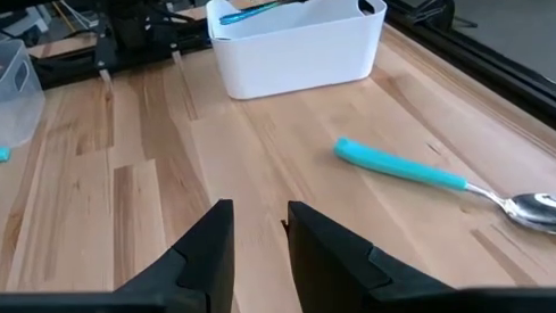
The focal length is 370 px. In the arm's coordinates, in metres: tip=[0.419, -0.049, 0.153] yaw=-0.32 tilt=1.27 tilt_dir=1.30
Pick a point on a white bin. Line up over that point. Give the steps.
White bin: pixel (303, 47)
Going straight down, the gripper lands: below the picture
Gap right in the picture ≈ 0.057 m
Gap up in the picture ≈ 0.309 m
Picture right, in the arm's axes = (cos(yaw), sin(yaw)) = (cos(-0.32), sin(-0.32)) = (0.949, -0.315)
Picture up, in the arm's axes = (-sin(yaw), cos(yaw)) = (0.315, 0.949)
Move = gap right × picture right + gap up × picture up = 0.057 × (0.949, -0.315) + 0.309 × (0.315, 0.949) = (0.151, 0.275) m
Target = tip + move = (0.419, -0.049) + (0.151, 0.275) = (0.570, 0.226) m
Distance to move = √(0.151² + 0.275²) = 0.314 m
Lined up before moving (within 0.02 m)? 0.314 ≥ 0.02, so no
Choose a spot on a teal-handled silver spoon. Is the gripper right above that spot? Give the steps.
Teal-handled silver spoon: pixel (549, 213)
Going straight down, the gripper lands: below the picture
Gap right in the picture ≈ 0.195 m
Gap up in the picture ≈ 0.101 m
Picture right, in the arm's axes = (cos(yaw), sin(yaw)) = (cos(-0.32), sin(-0.32)) = (0.949, -0.315)
Picture up, in the arm's axes = (-sin(yaw), cos(yaw)) = (0.315, 0.949)
Move = gap right × picture right + gap up × picture up = 0.195 × (0.949, -0.315) + 0.101 × (0.315, 0.949) = (0.217, 0.034) m
Target = tip + move = (0.419, -0.049) + (0.217, 0.034) = (0.636, -0.015) m
Distance to move = √(0.217² + 0.034²) = 0.220 m
Lined up (within 0.02 m)? 0.220 ≥ 0.02, so no
